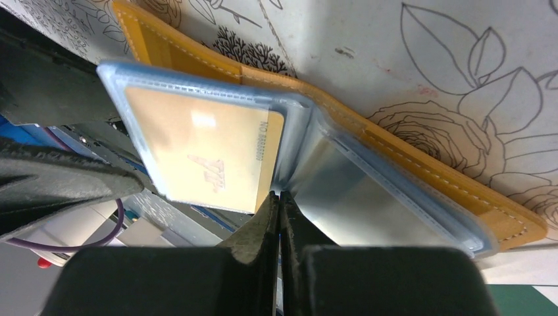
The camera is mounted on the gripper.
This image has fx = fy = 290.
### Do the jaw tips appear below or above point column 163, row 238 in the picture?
above

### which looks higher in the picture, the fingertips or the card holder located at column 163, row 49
the card holder located at column 163, row 49

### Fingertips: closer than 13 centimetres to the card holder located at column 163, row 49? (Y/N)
Y

